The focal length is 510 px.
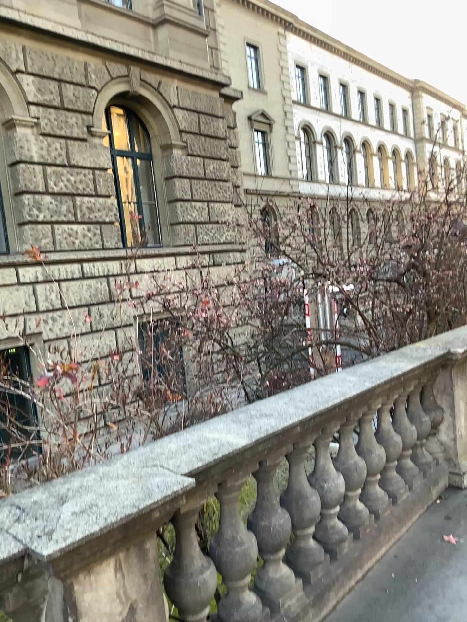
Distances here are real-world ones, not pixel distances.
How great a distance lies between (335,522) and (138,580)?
1.50 m

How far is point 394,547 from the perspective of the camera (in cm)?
304

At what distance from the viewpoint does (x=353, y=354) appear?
449cm

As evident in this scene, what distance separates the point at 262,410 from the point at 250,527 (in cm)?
50

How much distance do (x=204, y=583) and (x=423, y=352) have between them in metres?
2.17

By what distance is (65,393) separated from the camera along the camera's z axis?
191 cm

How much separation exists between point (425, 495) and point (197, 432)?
7.50 feet

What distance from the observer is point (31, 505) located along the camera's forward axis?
4.76 feet

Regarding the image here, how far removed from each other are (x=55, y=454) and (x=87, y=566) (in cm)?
43

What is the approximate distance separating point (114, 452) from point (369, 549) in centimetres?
174

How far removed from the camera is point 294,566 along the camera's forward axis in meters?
2.42

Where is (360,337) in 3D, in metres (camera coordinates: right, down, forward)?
(1.10, 0.29, 4.45)

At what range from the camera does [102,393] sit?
199 centimetres

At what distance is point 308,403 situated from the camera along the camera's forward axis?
7.89ft

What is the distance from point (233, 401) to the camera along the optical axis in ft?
9.19

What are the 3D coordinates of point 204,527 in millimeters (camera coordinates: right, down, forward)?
(-124, 983, 2268)

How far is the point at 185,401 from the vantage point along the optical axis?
2.49m

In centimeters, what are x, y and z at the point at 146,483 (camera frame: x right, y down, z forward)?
(-27, 55, 158)
